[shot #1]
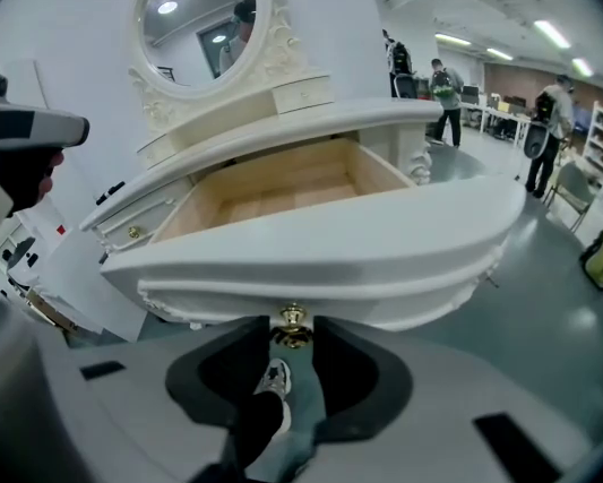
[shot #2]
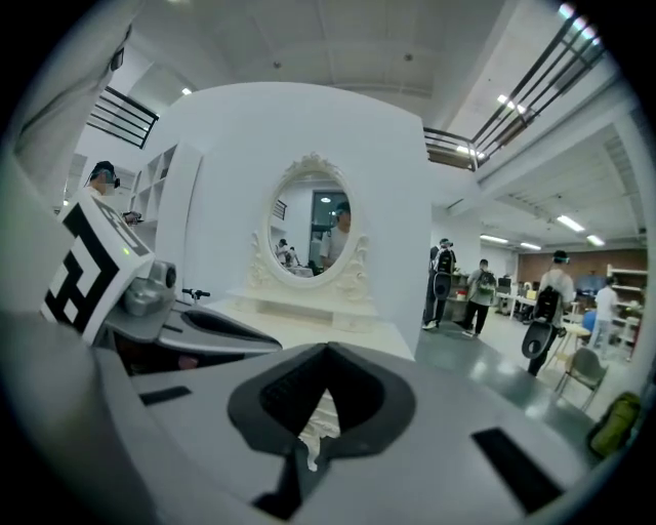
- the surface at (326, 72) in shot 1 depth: 34.4 centimeters
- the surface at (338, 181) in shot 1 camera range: 33.2 centimeters
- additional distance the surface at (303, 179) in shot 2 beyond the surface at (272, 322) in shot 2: 15.6 centimeters
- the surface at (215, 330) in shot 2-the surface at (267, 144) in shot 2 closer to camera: the surface at (215, 330) in shot 2
